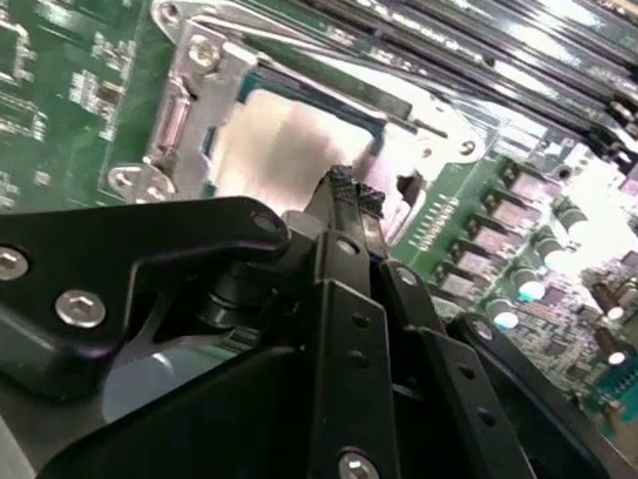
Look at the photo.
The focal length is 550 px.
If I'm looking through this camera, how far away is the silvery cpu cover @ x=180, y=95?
approx. 15.5cm
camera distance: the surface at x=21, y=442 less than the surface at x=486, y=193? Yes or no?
yes
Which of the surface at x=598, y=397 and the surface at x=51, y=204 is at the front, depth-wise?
the surface at x=51, y=204
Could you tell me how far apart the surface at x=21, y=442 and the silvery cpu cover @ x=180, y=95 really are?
approx. 11.4cm
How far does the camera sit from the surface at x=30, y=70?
approx. 15.8cm
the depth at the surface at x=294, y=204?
approx. 17.5cm
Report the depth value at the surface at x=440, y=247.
approx. 18.7cm
